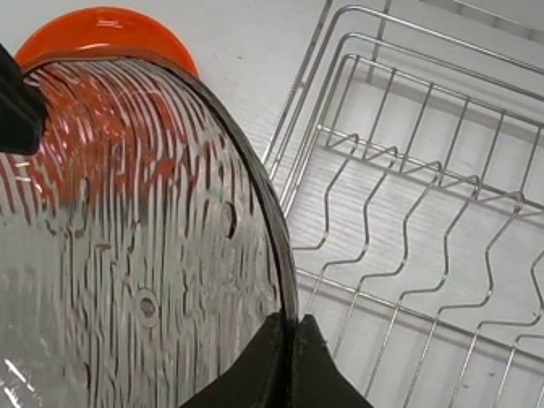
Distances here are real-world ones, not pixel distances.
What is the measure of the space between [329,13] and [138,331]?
0.40m

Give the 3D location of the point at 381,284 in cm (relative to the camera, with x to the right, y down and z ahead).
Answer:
(8.4, 6.2, 48.0)

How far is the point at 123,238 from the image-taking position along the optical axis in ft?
0.65

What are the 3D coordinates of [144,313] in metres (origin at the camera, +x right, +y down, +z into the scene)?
(-0.038, 0.033, 0.194)

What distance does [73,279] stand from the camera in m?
0.21

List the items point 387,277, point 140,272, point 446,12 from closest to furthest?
1. point 140,272
2. point 387,277
3. point 446,12

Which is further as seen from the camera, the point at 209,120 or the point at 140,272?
the point at 140,272

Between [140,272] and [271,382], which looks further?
[140,272]

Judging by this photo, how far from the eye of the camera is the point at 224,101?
1.703ft

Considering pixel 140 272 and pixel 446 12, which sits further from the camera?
pixel 446 12

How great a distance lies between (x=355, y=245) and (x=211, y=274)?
12.70 inches

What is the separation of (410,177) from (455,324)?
120mm

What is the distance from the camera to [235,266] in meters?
0.17

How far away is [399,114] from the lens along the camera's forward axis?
50.9cm

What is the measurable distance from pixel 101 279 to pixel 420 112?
363mm

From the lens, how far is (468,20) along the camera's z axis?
0.52 metres

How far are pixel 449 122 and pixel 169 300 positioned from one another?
37.2 cm

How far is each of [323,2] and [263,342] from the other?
456mm

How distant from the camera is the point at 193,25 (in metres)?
0.53

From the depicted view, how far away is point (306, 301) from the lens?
19.00 inches

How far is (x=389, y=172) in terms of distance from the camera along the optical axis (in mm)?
499

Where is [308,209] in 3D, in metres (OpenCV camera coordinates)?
(0.029, 0.005, 0.496)

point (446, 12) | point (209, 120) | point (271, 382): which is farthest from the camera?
point (446, 12)
